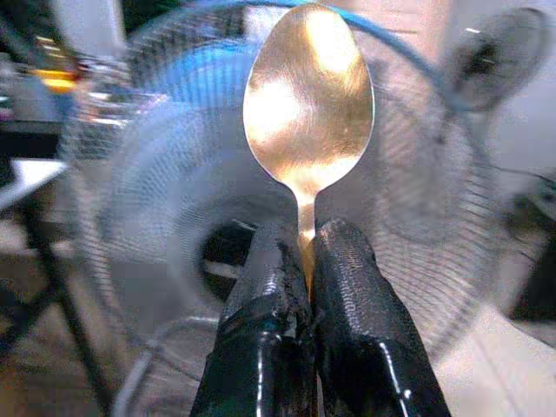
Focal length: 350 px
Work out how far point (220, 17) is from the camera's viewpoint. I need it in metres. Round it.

0.24 m.

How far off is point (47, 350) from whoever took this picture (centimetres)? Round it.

86 cm.

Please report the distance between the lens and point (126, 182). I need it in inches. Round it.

11 in.

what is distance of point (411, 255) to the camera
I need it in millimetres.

271 mm.

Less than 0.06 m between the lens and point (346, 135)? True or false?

False.

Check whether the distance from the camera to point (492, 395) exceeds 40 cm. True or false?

True.

